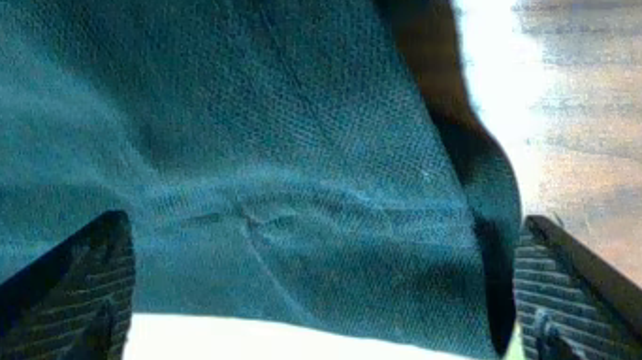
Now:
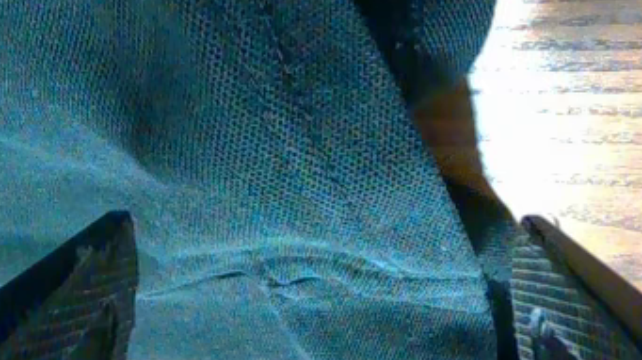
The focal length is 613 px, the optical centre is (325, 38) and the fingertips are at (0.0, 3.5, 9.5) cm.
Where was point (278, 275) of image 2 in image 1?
[256, 214]
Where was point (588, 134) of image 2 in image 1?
[579, 54]
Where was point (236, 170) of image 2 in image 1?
[195, 88]
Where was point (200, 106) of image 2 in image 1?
[150, 15]
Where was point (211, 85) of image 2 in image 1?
out of view
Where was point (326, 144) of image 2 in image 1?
[292, 56]
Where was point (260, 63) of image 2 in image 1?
out of view
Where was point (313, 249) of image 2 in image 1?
[290, 185]
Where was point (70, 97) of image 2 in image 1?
[13, 15]
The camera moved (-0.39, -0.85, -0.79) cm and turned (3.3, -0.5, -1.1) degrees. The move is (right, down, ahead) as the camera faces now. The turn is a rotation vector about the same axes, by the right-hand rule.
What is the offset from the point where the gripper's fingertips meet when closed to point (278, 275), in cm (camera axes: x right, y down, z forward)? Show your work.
Match in image 1: (256, 214)
Lens distortion: small
Corrected for the turn = (256, 214) rotated by (-3.3, 0.5, 1.1) degrees = (256, 251)
Disparity in y = 251 - 275 = -24 px
Pixels from centre = 251 - 38 = 213 px
Depth = (focal length × move down - pixels from centre × move ahead) / disparity = (613 × (-0.85) - 213 × (-0.79)) / (-24) = (-521.05 - (-168.27)) / (-24) = -352.78 / (-24) = 14.7 cm
Right of the camera = (x - centre x) × depth / focal length = (278 - 325) × 14.7 / 613 = -1.1 cm
Down from the camera = (y - centre y) × depth / focal length = (275 - 38) × 14.7 / 613 = 5.7 cm
From the fingertips = (right, down, depth) - fingertips = (-1.1, 5.7, 14.7) - (0.0, 3.5, 9.5) = (-1.1, 2.2, 5.2) cm
Between the fingers? no
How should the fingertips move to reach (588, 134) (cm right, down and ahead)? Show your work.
Match in image 1: (579, 54)
Lens distortion: small
Corrected for the turn = (579, 54) rotated by (-3.3, 0.5, 1.1) degrees = (585, 95)
Disparity in y = 95 - 134 = -39 px
Pixels from centre = 95 - 38 = 57 px
Depth = (focal length × move down - pixels from centre × move ahead) / disparity = (613 × (-0.85) - 57 × (-0.79)) / (-39) = (-521.05 - (-45.03)) / (-39) = -476.02 / (-39) = 12.2 cm
Right of the camera = (x - centre x) × depth / focal length = (588 - 325) × 12.2 / 613 = 5.2 cm
Down from the camera = (y - centre y) × depth / focal length = (134 - 38) × 12.2 / 613 = 1.9 cm
From the fingertips = (right, down, depth) - fingertips = (5.2, 1.9, 12.2) - (0.0, 3.5, 9.5) = (5.2, -1.6, 2.7) cm
Between the fingers? no
